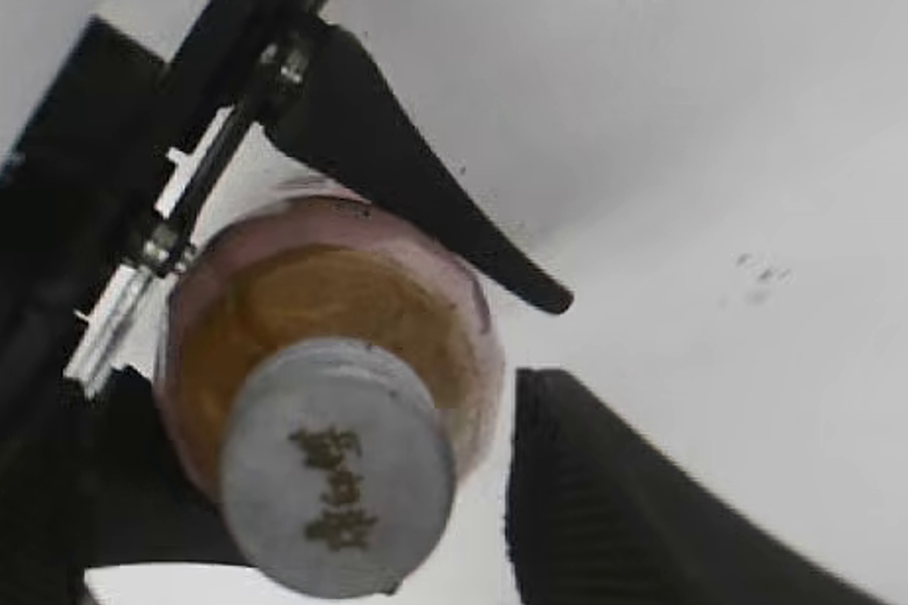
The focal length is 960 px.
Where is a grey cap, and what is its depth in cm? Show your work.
Position in the image: (337, 460)
Opposite edges: (321, 596), (357, 341)
Apparent span = sqrt((357 - 321)**2 + (596 - 341)**2) = 258 px
Actual span ~ 3.2 cm
Distance from the camera = focal length * actual span / apparent span = 960 * 3.2 / 258 = 11.9 cm
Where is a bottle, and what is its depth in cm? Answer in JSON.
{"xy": [329, 372], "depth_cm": 12.0}
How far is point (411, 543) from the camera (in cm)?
12.0
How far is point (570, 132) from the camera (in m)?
0.322
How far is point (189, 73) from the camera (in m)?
0.167
